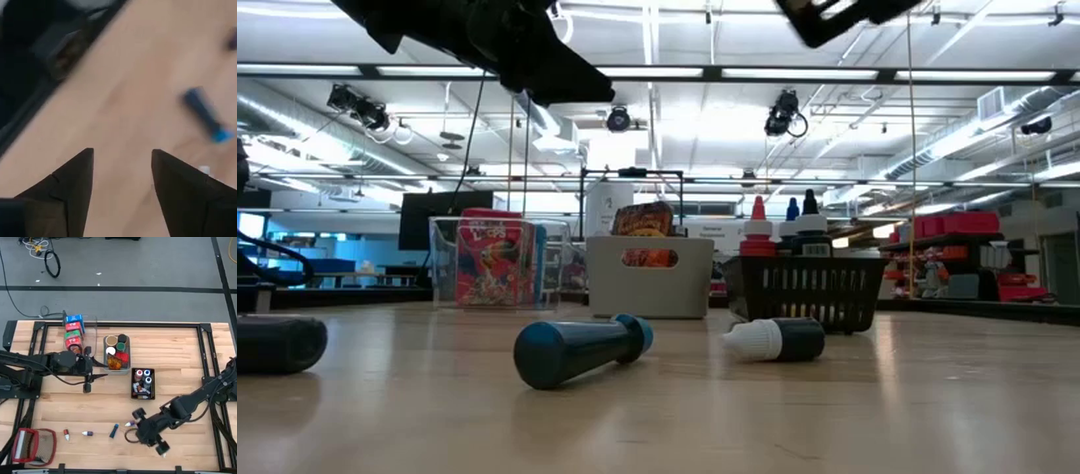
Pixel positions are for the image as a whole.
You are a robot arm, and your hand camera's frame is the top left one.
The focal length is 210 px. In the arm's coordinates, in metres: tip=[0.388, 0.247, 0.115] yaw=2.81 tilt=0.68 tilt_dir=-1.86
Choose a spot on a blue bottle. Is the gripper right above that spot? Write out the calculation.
Blue bottle: pixel (206, 117)
Where the gripper would land: (121, 173)
Error right in the image ≈ 0.091 m
Error up in the image ≈ 0.057 m
Image right, in the arm's axes = (cos(yaw), sin(yaw)) = (cos(2.81), sin(2.81)) = (-0.946, 0.326)
Image up, in the arm's axes = (-sin(yaw), cos(yaw)) = (-0.326, -0.946)
Move = error right × image right + error up × image up = 0.091 × (-0.946, 0.326) + 0.057 × (-0.326, -0.946) = (-0.105, -0.024) m
Target = tip + move = (0.388, 0.247) + (-0.105, -0.024) = (0.283, 0.223) m
Length of the move = √((-0.105)² + (-0.024)²) = 0.108 m
Lined up (within 0.02 m)? 0.108 ≥ 0.02, so no
